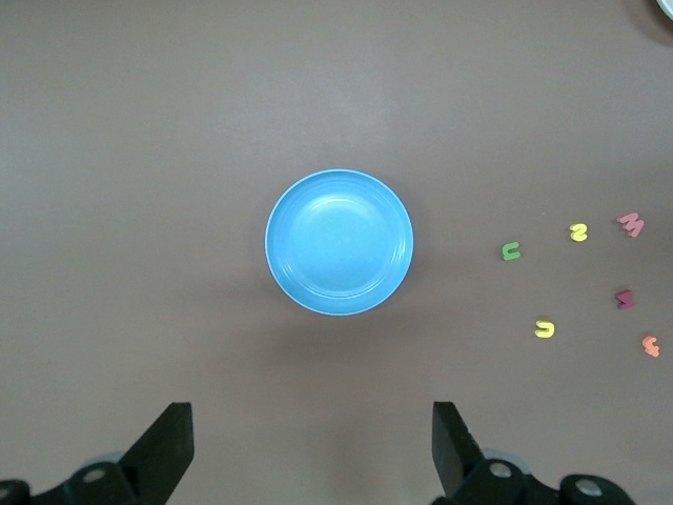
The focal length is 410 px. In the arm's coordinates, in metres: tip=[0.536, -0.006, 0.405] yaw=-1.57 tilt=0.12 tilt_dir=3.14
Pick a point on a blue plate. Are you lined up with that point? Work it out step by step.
Blue plate: at (340, 234)
Spot straight below the gripper: (332, 241)
Gap right in the picture ≈ 0.011 m
Gap up in the picture ≈ 0.010 m
Picture right, in the arm's axes = (cos(yaw), sin(yaw)) = (cos(-1.57), sin(-1.57)) = (0.001, -1.000)
Picture up, in the arm's axes = (-sin(yaw), cos(yaw)) = (1.000, 0.001)
Move = gap right × picture right + gap up × picture up = 0.011 × (0.001, -1.000) + 0.010 × (1.000, 0.001) = (0.010, -0.011) m
Target = tip + move = (0.536, -0.006) + (0.010, -0.011) = (0.546, -0.017) m
Distance to move = √(0.010² + (-0.011)²) = 0.015 m
Lined up (within 0.02 m)? 0.015 < 0.02, so yes
